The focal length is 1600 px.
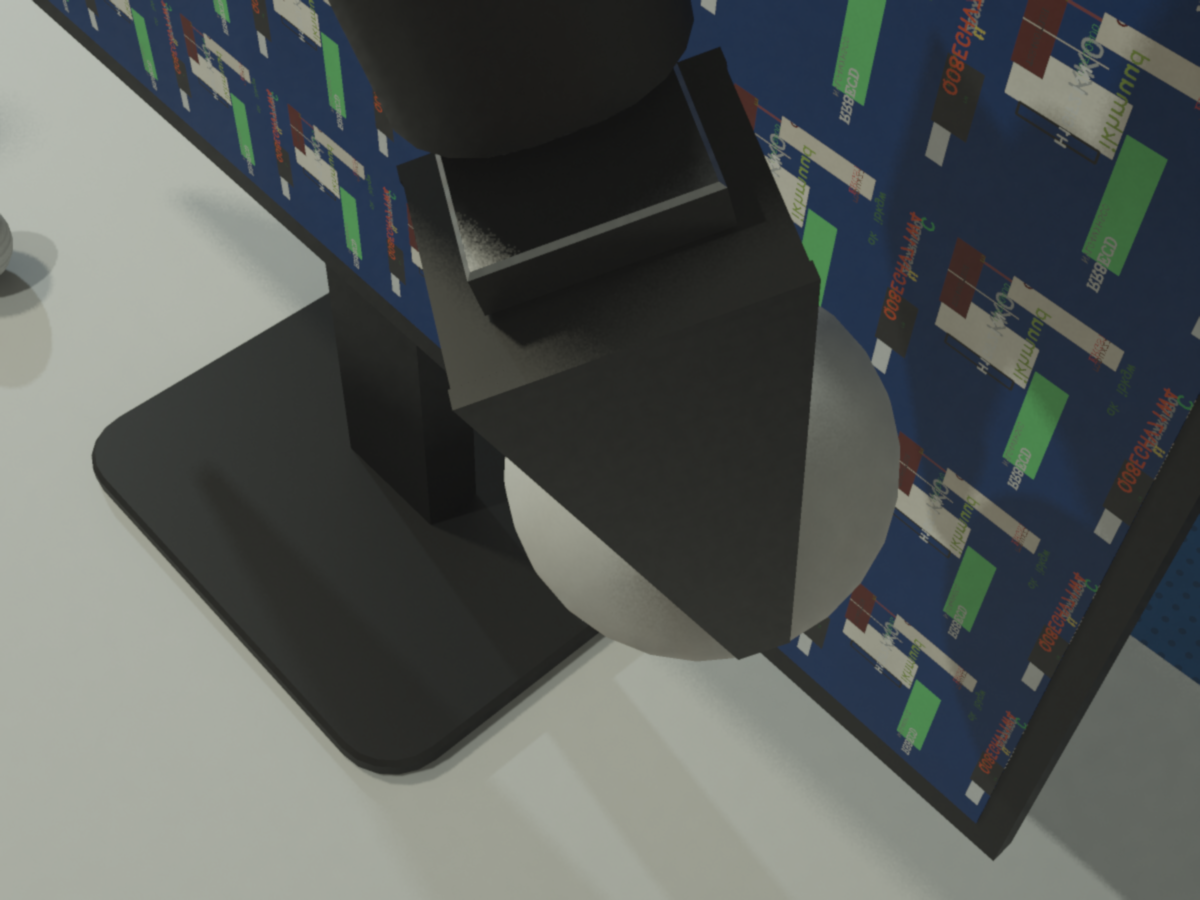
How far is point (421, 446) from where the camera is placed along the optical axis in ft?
2.08

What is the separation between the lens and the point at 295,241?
2.587 feet

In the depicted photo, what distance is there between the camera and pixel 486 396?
138 mm

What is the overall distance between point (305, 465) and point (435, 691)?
126 millimetres

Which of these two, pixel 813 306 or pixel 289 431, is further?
pixel 289 431

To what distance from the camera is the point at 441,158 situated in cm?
14.7

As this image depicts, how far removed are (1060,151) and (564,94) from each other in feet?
0.59

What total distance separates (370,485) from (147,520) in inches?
3.69

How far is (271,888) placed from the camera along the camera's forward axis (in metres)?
0.58

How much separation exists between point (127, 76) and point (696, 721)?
341 mm

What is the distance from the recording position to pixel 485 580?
659mm

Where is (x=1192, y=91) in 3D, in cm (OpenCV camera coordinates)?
(9.8, -5.9, 26.3)

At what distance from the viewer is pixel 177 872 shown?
587 millimetres

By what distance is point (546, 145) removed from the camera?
5.68 inches

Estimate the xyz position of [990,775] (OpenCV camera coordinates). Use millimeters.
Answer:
(104, 87, 425)

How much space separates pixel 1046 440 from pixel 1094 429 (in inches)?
0.57

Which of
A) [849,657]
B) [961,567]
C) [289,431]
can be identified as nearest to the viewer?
[961,567]

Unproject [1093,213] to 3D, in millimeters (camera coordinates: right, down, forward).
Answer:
(91, -43, 294)

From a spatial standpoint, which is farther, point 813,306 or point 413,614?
point 413,614

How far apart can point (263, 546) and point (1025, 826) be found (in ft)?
1.06

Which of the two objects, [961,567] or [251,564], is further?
[251,564]

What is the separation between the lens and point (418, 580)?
0.66 m

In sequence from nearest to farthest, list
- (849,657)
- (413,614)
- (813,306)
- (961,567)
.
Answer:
(813,306) < (961,567) < (849,657) < (413,614)
